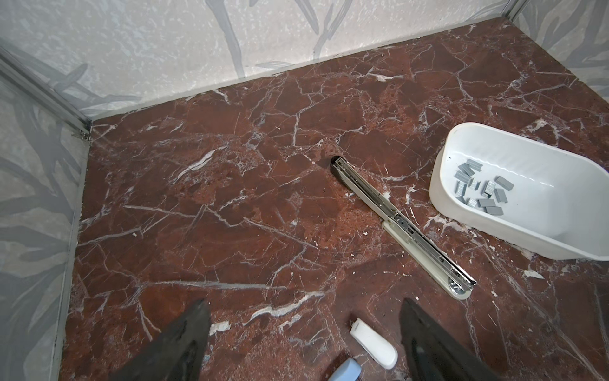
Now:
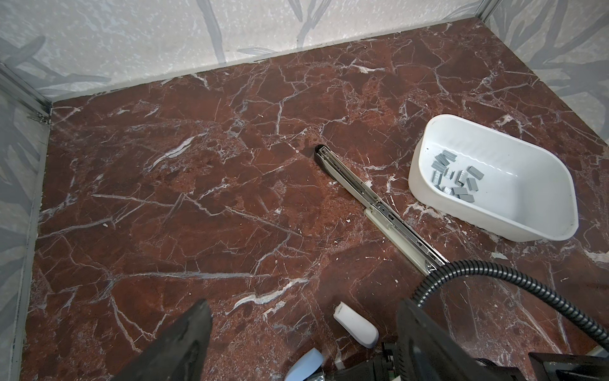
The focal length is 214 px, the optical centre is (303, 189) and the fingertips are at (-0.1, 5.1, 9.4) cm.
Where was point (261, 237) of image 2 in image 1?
[277, 249]
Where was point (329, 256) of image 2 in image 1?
[346, 269]
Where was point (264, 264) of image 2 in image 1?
[280, 275]
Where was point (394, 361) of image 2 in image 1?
out of view
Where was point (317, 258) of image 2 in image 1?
[334, 272]
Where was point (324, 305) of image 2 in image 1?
[341, 321]
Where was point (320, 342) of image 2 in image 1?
[336, 358]
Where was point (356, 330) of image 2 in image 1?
[374, 349]
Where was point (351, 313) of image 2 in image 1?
[368, 330]
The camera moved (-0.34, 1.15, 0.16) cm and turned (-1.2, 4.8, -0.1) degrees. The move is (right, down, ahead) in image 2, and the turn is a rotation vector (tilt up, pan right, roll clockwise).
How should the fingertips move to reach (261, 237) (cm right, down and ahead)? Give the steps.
Match in image 1: (277, 249)
Lens distortion: small
Without the rotation = (277, 249) rotated by (1.2, -4.8, 0.1) degrees = (259, 245)
Disparity in y = 245 - 237 = 8 px, too small to triangulate
Depth ≈ 35.4 cm
Right of the camera ≈ -7.0 cm
Down from the camera ≈ 7.5 cm
From the fingertips = (right, down, depth) - fingertips = (-7.0, 7.5, 35.4) - (-0.1, 5.1, 9.4) = (-6.9, 2.4, 26.0) cm
Is that point where the fingertips would close? no
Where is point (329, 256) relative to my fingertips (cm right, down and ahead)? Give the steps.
Match in image 1: (346, 269)
Lens distortion: small
Without the rotation = (346, 269) rotated by (1.2, -4.8, 0.1) degrees = (327, 263)
Disparity in y = 263 - 256 = 7 px, too small to triangulate
Depth ≈ 34.8 cm
Right of the camera ≈ 4.3 cm
Down from the camera ≈ 10.1 cm
From the fingertips = (right, down, depth) - fingertips = (4.3, 10.1, 34.8) - (-0.1, 5.1, 9.4) = (4.4, 5.0, 25.4) cm
Is that point where the fingertips would close? no
